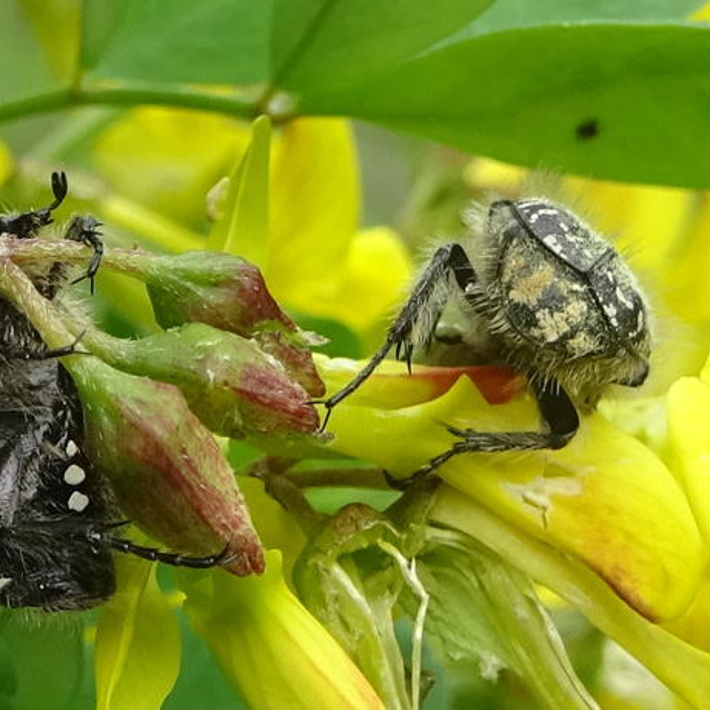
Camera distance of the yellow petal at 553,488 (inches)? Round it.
I'd say 2 in.

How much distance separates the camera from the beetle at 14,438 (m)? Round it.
The depth is 0.05 m.

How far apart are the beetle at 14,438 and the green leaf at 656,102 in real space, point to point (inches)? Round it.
About 1 in.

